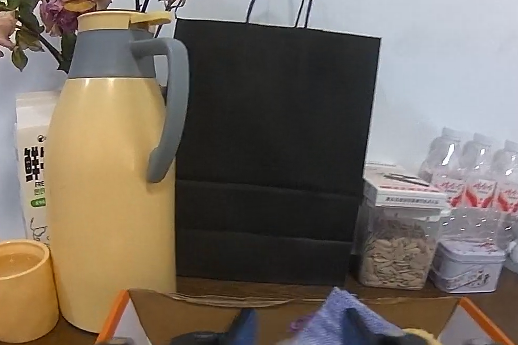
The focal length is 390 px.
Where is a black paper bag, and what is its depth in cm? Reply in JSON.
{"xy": [277, 159], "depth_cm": 47.6}
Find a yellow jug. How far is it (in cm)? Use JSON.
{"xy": [113, 196], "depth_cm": 32.0}
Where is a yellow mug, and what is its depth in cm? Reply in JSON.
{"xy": [9, 290], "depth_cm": 29.0}
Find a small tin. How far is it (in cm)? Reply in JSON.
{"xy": [468, 266], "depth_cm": 52.4}
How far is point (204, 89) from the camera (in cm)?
44.5
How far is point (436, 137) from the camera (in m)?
0.601
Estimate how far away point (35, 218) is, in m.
0.390
